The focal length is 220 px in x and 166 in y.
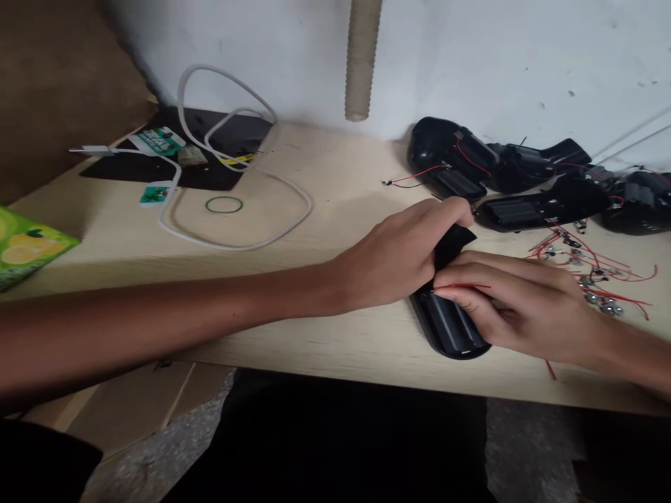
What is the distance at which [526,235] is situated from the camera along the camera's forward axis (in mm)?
236

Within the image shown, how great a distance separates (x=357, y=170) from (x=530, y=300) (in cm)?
26.5

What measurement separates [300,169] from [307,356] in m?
0.27

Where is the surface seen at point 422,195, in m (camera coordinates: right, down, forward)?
(0.109, -0.093, 0.265)

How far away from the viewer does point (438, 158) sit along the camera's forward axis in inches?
11.05

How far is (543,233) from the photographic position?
0.24 m

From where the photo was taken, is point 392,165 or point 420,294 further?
point 392,165

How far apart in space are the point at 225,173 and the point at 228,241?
12.3cm

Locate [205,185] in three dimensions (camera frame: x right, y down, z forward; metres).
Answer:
(-0.140, -0.096, 0.258)

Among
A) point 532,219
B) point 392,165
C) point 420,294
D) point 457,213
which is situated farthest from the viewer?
point 392,165

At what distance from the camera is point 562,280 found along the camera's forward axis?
0.11 metres

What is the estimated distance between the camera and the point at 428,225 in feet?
0.43

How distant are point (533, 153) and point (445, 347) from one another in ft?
1.17

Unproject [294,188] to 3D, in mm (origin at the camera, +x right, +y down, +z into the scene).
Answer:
(-46, -97, 260)

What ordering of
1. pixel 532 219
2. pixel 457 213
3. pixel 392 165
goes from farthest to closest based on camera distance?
pixel 392 165
pixel 532 219
pixel 457 213

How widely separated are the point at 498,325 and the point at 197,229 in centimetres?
26.5

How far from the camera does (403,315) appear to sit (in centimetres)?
17.9

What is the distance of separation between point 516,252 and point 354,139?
0.30m

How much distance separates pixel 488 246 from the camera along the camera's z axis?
0.23m

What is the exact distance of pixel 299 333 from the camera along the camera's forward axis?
0.553 feet

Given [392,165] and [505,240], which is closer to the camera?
[505,240]

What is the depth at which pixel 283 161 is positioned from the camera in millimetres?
287
